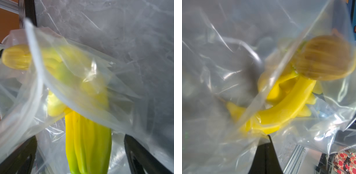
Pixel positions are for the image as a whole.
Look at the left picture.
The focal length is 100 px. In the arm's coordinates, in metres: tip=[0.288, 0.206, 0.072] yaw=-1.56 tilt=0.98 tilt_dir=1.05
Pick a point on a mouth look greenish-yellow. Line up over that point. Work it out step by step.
Mouth look greenish-yellow: at (87, 143)
Going straight down, the gripper lands at: (86, 138)
Offset right in the image ≈ 0.001 m
Offset up in the image ≈ -0.004 m
Image right, in the arm's axes = (cos(yaw), sin(yaw)) = (cos(-1.56), sin(-1.56)) = (0.011, -1.000)
Image up, in the arm's axes = (-sin(yaw), cos(yaw)) = (1.000, 0.011)
Move = offset right × image right + offset up × image up = 0.001 × (0.011, -1.000) + (-0.004) × (1.000, 0.011) = (-0.004, -0.001) m
Goal = tip + move = (0.288, 0.206) + (-0.004, -0.001) = (0.284, 0.205) m
Distance to move = √((-0.004)² + (-0.001)²) = 0.004 m
Already lined up (within 0.02 m)? 0.004 < 0.02, so yes
